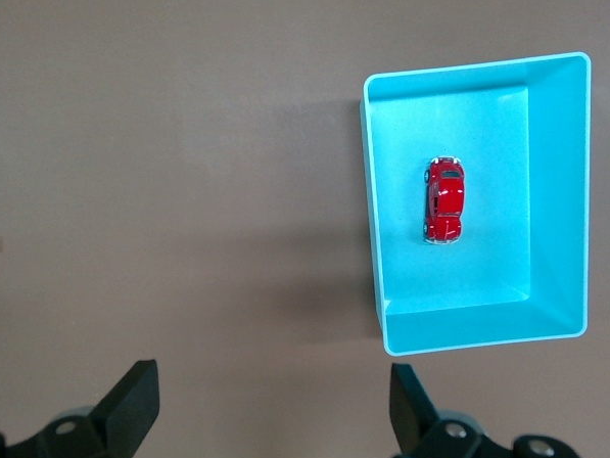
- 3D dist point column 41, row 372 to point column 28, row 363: 0.02 m
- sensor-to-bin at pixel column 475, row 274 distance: 0.55 m
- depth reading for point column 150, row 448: 0.60 m
